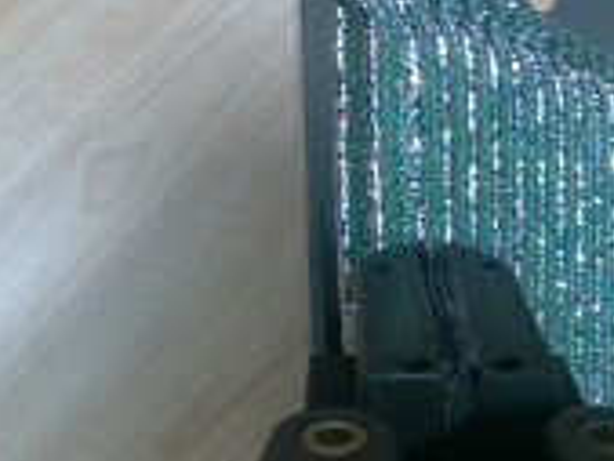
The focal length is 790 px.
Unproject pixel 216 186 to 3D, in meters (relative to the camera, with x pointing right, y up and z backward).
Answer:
(-0.022, 0.011, -0.200)

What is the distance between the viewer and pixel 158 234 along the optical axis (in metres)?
0.20

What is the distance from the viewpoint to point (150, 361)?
0.19 m

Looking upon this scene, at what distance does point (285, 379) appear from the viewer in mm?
193

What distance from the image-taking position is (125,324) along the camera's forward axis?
195 millimetres

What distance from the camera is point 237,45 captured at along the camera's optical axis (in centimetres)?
20.5

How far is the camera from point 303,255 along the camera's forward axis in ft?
0.65

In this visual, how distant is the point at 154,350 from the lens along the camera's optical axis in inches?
7.63

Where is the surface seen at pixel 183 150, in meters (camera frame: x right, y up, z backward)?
(-0.031, 0.020, -0.201)

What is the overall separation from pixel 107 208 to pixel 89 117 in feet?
0.08

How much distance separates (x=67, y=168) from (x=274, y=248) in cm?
5.5

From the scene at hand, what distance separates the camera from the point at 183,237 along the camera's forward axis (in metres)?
0.20

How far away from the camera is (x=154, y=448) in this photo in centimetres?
19.0

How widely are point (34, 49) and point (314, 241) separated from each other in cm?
8.5

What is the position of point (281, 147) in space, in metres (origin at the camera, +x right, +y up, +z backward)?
(-0.006, 0.021, -0.201)
